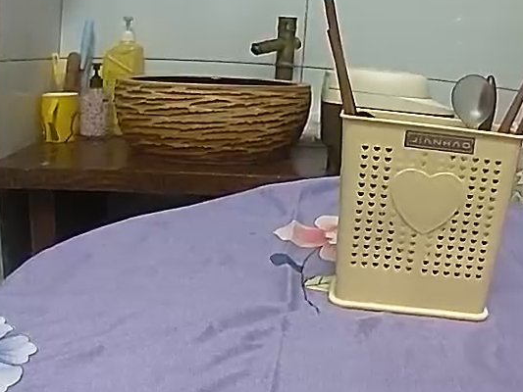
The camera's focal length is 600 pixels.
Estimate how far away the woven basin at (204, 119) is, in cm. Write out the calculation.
Physical size ≈ 14.3 cm
Edge pixels: (213, 77), (213, 160)
Apparent size = 160 - 77 = 83 px
Distance from the camera = focal length * physical size / apparent size = 600 * 14.3 / 83 = 103.4 cm
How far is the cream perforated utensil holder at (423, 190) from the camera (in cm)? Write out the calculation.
Physical size ≈ 12.9 cm
Edge pixels: (340, 207), (503, 224)
Apparent size = sqrt((503 - 340)^2 + (224 - 207)^2) = 164 px
Distance from the camera = focal length * physical size / apparent size = 600 * 12.9 / 164 = 47.2 cm
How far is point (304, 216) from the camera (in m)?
0.71
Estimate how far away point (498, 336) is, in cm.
44.5
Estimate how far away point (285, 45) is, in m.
1.29
